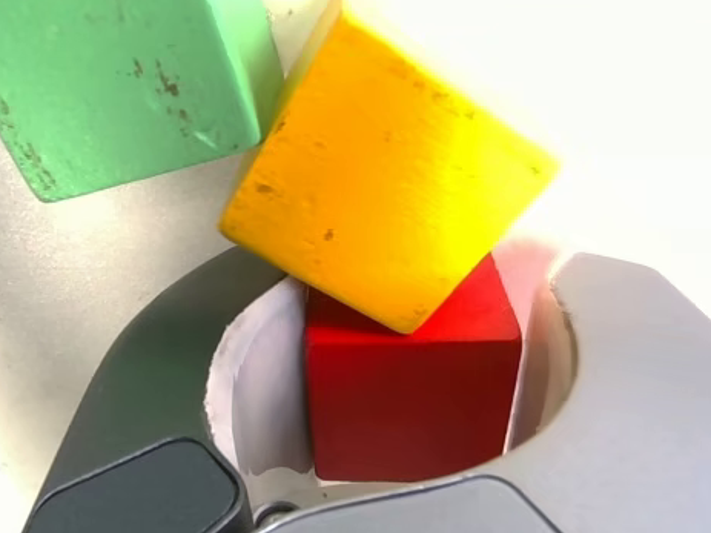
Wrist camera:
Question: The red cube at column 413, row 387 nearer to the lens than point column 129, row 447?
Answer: no

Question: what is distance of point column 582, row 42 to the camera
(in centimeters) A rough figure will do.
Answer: ~12 centimeters

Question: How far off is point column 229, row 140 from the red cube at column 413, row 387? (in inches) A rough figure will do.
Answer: ~2 inches

